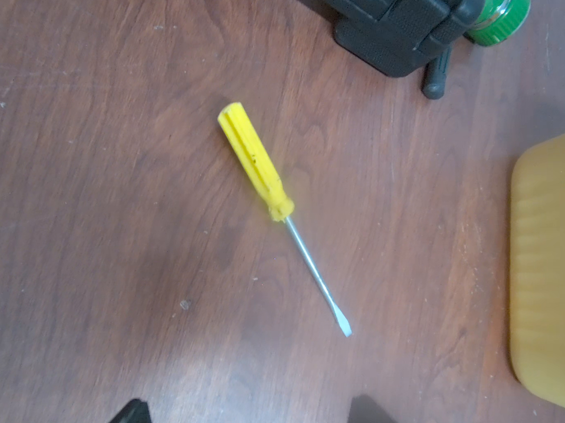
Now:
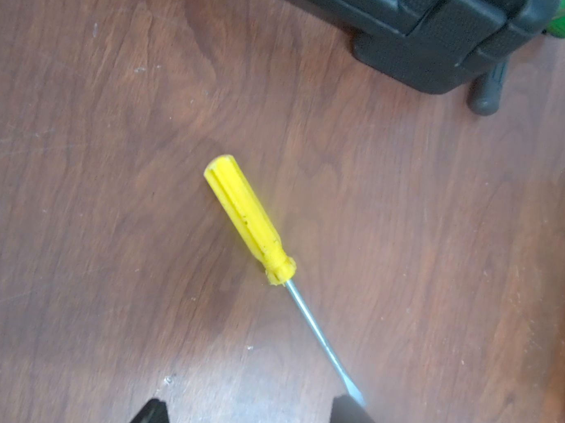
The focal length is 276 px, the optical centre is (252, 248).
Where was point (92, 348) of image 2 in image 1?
[113, 272]
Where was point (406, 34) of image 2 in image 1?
[377, 20]
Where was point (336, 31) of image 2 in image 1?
[320, 18]
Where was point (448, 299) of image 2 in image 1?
[413, 246]
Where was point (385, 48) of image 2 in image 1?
[361, 31]
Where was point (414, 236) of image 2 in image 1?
[385, 192]
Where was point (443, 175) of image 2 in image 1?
[405, 144]
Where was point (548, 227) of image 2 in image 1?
[483, 193]
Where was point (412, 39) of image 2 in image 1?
[381, 24]
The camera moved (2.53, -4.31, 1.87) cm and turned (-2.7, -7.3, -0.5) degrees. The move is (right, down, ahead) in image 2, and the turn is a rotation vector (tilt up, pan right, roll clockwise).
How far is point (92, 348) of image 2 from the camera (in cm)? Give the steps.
Same point in image 1: (113, 272)
Lens distortion: small, but non-square pixels can throw off triangulation
Depth by eye ~ 13.9 cm
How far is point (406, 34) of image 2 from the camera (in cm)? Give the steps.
Same point in image 1: (377, 20)
Lens distortion: small, but non-square pixels can throw off triangulation
Depth by eye ~ 13.9 cm
